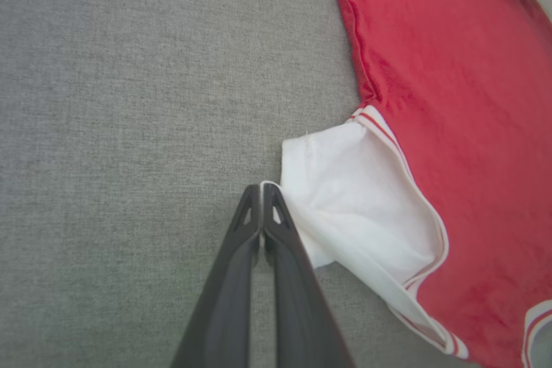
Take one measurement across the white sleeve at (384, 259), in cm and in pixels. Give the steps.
True size ≈ 13.0 cm
Edge pixels: (324, 129), (419, 335)
Size in the image = √((419 - 324)² + (335 - 129)²) = 227 px
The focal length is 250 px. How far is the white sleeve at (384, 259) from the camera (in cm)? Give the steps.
Depth = focal length × true size / size in the image = 250 × 13.0 / 227 = 14.3 cm
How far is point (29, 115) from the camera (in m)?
0.111
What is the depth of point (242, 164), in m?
0.133
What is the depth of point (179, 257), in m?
0.119
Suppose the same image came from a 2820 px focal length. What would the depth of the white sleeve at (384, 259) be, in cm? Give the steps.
Depth = focal length × true size / size in the image = 2820 × 13.0 / 227 = 161.5 cm
